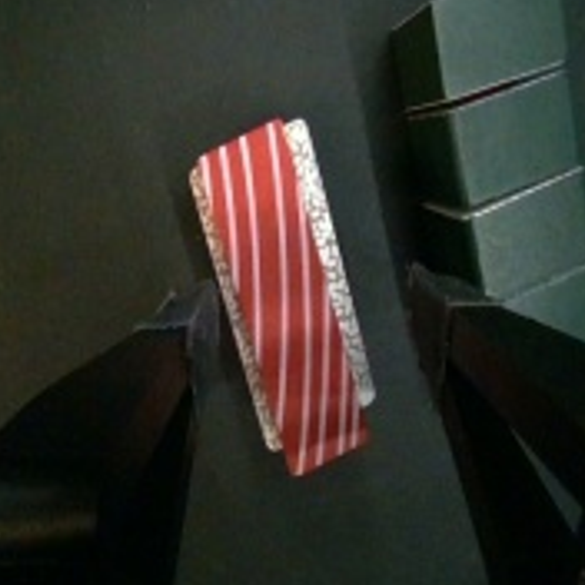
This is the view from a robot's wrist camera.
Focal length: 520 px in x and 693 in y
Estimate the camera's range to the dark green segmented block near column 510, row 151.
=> About 151 millimetres from the camera.
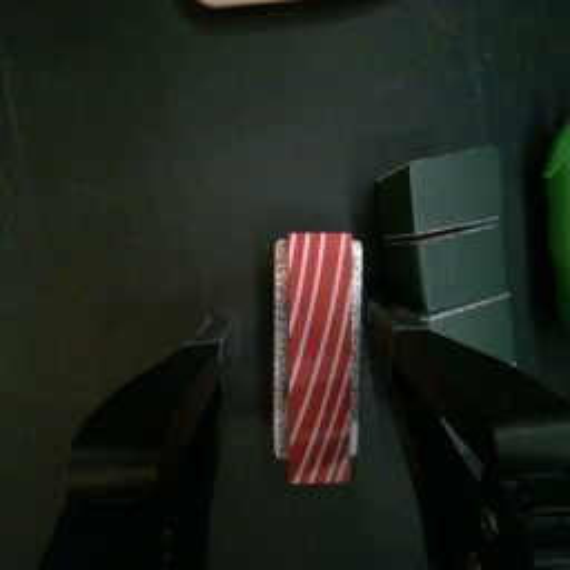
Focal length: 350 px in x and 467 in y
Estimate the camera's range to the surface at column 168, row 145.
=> About 170 millimetres from the camera.
